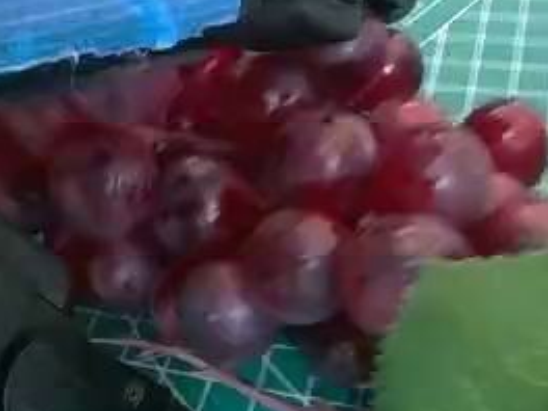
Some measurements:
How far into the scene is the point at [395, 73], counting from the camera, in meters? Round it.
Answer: The camera is 0.14 m from the point at [395, 73].
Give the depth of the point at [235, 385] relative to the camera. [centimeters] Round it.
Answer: About 15 cm.
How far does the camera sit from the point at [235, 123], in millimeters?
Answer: Roughly 133 mm.
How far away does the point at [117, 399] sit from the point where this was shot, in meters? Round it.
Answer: It's 0.10 m away.
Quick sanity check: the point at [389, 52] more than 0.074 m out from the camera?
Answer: Yes
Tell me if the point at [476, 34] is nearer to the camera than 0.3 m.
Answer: Yes
